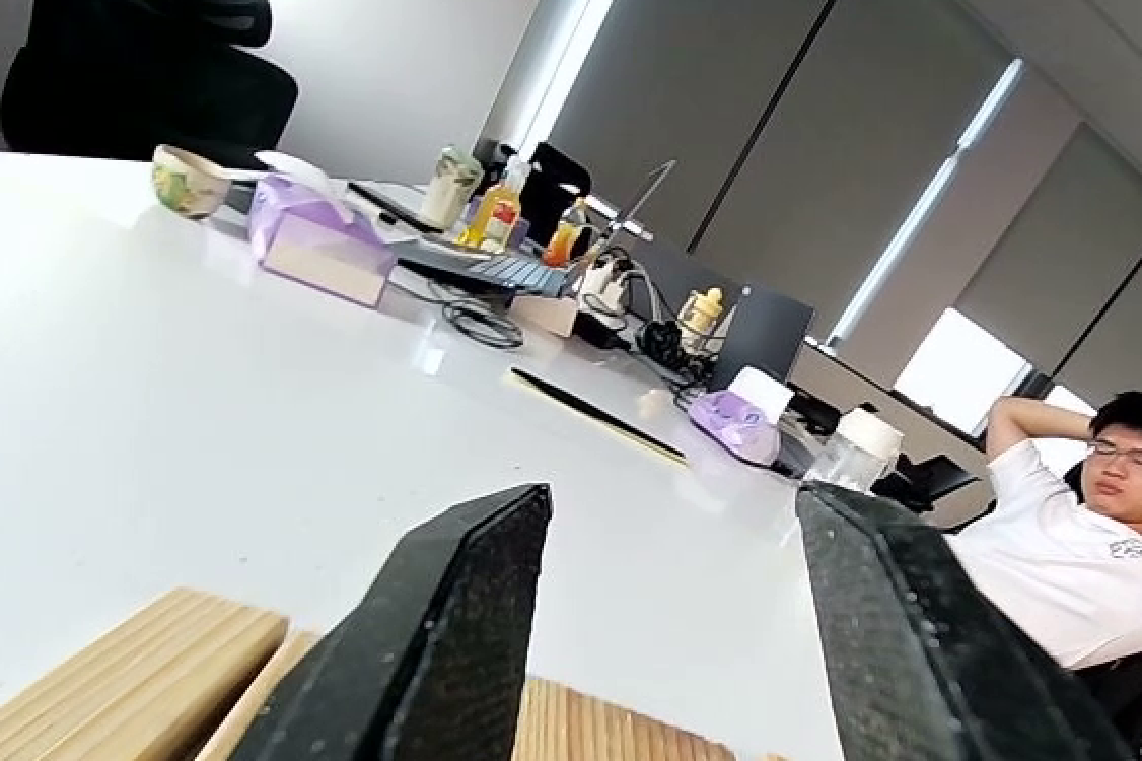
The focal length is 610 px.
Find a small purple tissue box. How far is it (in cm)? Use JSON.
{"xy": [301, 238], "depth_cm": 51.9}
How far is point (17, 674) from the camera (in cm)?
15.9
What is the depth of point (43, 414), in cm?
24.3
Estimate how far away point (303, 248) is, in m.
0.523
